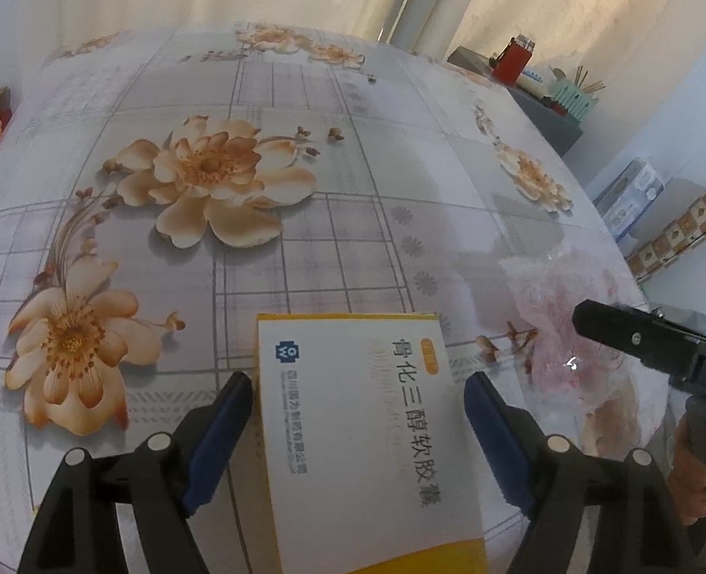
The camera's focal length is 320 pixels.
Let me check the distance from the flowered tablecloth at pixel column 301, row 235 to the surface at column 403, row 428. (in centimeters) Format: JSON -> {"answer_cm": 10.7}
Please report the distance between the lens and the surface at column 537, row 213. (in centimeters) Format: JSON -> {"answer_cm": 25.7}
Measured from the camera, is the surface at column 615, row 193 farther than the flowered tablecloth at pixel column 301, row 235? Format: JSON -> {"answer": true}
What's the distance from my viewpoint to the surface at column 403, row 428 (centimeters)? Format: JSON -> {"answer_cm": 9.7}
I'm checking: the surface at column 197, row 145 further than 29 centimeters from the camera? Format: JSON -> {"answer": false}
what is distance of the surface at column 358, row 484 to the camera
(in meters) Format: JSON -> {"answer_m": 0.085}
